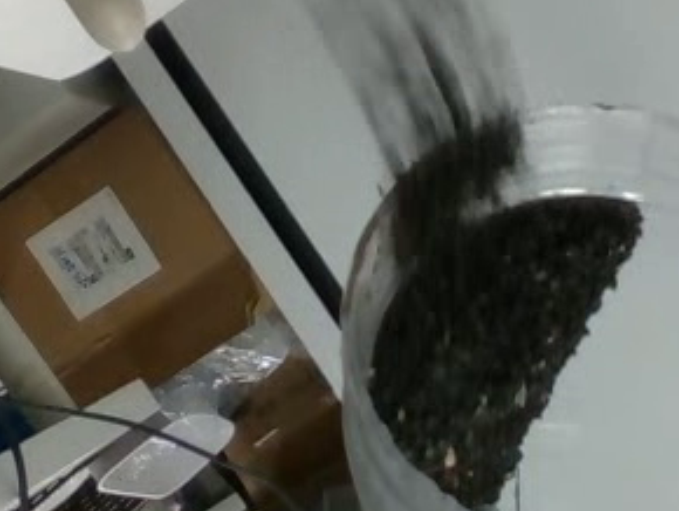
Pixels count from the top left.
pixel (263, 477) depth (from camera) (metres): 1.773
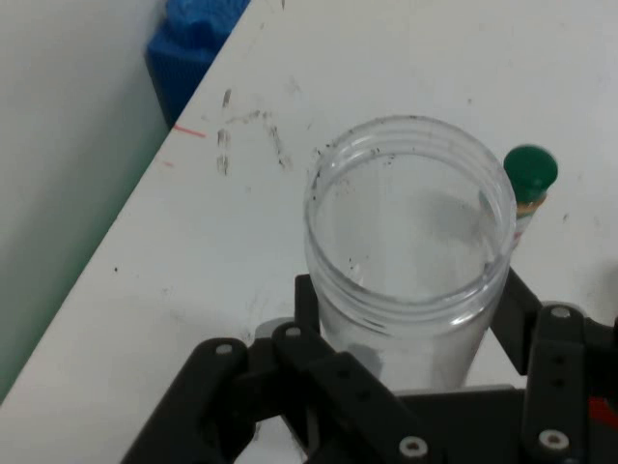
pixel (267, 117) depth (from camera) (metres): 0.542
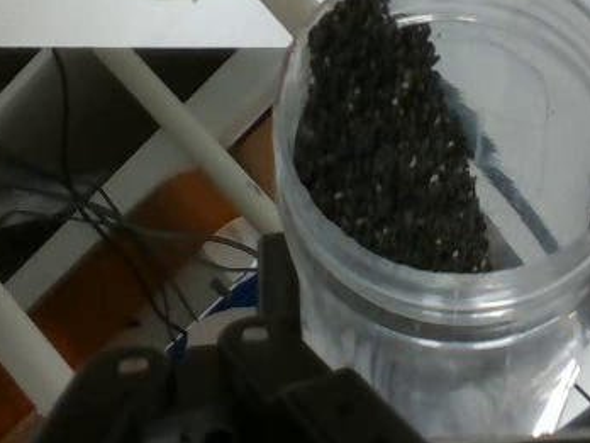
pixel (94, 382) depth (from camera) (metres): 0.136
